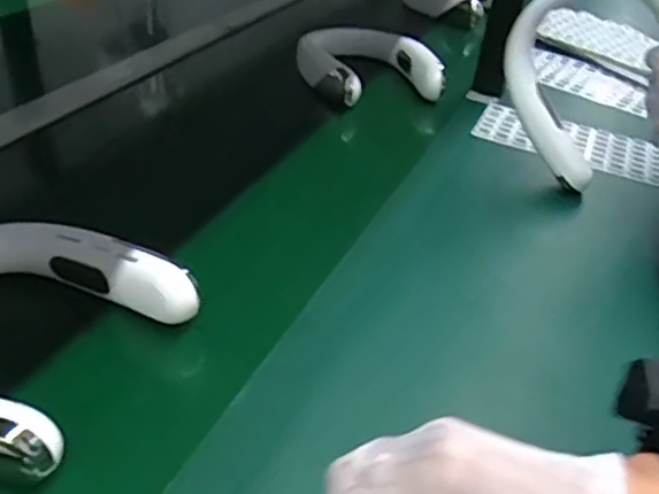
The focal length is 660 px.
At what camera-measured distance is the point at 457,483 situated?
11.14 inches

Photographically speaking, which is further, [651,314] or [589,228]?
[589,228]

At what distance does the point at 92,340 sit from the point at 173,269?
11.3 cm

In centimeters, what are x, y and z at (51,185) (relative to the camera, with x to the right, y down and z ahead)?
(-63.2, -14.0, 150.4)

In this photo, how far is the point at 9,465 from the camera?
38.0 cm

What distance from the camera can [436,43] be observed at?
4.374 feet

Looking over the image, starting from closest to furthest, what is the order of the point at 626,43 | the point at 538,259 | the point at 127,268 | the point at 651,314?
1. the point at 127,268
2. the point at 651,314
3. the point at 538,259
4. the point at 626,43

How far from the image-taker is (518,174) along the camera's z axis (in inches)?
30.35

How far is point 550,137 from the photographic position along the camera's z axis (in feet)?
2.299

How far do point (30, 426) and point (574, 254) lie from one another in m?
0.529

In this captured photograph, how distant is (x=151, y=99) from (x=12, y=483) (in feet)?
5.967

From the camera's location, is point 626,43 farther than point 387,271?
Yes

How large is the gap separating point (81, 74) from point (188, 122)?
0.595 metres

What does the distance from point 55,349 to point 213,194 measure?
2184mm

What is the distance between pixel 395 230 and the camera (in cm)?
76.8

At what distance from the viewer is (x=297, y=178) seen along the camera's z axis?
948 millimetres

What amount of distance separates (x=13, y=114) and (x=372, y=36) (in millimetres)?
813

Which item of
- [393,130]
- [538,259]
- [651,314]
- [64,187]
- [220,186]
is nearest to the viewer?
[651,314]

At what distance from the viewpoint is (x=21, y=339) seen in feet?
1.712

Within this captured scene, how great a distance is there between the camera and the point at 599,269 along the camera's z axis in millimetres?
659

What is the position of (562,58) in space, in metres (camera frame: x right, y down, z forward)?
(0.380, -0.308, 1.076)

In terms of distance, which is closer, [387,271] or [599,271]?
[599,271]

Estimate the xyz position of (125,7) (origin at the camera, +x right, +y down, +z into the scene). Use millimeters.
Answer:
(-587, -691, 1909)
